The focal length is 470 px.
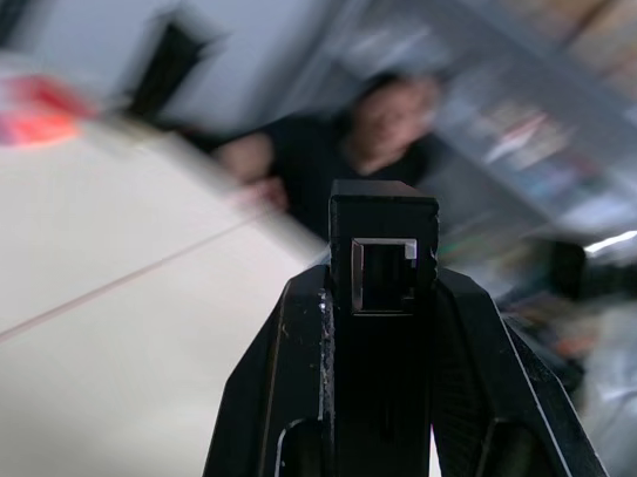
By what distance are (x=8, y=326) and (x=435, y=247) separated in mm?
279

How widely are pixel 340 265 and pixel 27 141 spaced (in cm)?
52.7

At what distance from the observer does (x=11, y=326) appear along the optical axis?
0.892 feet

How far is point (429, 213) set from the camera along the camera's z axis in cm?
8.6

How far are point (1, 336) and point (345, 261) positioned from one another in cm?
25.9

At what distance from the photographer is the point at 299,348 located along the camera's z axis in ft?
0.22

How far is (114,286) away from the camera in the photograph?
0.37 metres

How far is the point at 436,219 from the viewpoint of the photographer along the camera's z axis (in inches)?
3.38

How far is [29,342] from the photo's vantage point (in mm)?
270

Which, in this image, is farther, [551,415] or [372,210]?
[372,210]

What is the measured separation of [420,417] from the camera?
0.09 metres

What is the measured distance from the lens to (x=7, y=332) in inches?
10.50

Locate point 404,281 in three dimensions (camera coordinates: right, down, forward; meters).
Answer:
(0.016, 0.008, 0.085)

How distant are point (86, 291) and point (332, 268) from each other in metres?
0.31

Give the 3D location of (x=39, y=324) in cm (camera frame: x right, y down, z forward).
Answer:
(-17.3, 5.3, 28.8)

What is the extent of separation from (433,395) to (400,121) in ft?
3.39

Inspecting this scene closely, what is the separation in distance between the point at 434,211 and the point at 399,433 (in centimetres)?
4.2

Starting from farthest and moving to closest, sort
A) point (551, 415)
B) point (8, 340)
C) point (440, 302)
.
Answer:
1. point (8, 340)
2. point (440, 302)
3. point (551, 415)

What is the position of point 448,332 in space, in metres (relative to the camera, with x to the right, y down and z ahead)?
(0.021, 0.015, 0.074)

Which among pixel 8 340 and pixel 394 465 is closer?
pixel 394 465

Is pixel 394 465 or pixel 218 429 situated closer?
pixel 218 429

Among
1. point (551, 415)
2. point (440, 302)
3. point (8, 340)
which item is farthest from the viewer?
point (8, 340)

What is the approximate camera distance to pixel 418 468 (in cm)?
8.6
